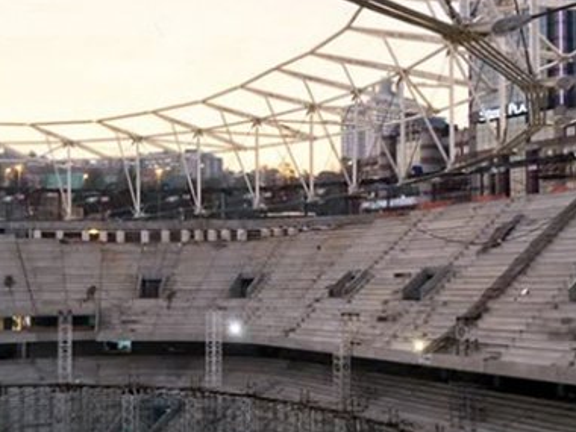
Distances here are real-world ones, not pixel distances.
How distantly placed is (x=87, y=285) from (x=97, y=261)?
9.06 feet

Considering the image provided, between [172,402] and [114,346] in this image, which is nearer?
[172,402]

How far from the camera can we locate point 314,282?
4617 cm

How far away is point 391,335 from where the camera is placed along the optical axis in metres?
35.2

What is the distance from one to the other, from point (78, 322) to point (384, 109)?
884 inches

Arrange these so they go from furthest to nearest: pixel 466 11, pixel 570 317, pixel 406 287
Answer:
1. pixel 406 287
2. pixel 570 317
3. pixel 466 11

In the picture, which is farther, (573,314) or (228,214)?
(228,214)

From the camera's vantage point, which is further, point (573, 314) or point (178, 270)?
point (178, 270)

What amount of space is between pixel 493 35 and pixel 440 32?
1694 millimetres

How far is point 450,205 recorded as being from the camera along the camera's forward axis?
159 feet

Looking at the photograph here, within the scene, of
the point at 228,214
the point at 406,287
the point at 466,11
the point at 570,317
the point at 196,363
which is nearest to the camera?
the point at 466,11

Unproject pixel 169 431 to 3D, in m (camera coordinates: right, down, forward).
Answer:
(-5.69, 10.31, 40.87)

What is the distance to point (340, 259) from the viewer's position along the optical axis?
47644 millimetres

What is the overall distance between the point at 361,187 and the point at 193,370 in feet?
47.3

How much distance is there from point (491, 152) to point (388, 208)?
53.5 meters

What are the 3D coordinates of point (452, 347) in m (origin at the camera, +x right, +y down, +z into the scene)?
(6.07, 4.87, 31.36)

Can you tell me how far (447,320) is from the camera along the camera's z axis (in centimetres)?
3384

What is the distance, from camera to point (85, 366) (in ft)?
159

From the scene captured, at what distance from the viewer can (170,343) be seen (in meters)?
49.0

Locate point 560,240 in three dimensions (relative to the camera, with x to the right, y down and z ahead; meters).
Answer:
(11.69, 1.04, 36.41)

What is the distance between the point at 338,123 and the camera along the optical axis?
41.9 meters

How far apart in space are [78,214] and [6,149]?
7570mm

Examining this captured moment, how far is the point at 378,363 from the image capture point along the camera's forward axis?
122 feet
